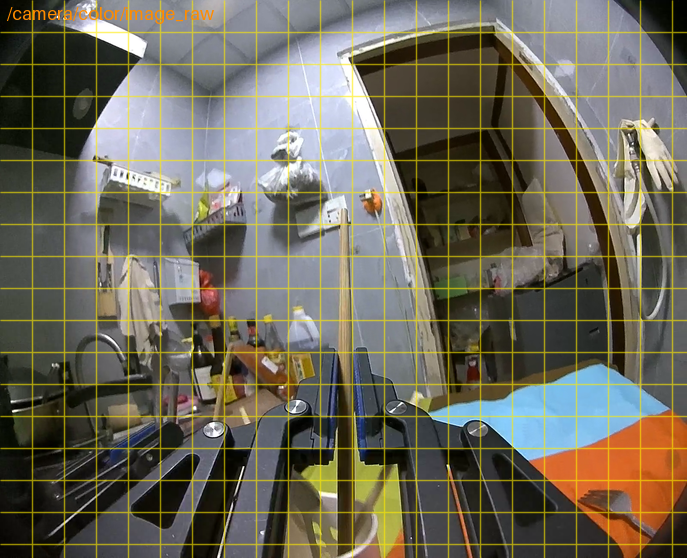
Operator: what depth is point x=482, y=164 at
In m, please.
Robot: 1.7 m
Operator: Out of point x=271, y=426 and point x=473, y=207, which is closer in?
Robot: point x=271, y=426
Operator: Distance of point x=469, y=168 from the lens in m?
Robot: 1.8 m
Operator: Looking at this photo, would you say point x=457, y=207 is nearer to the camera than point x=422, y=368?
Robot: no
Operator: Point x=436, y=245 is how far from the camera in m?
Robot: 1.9 m
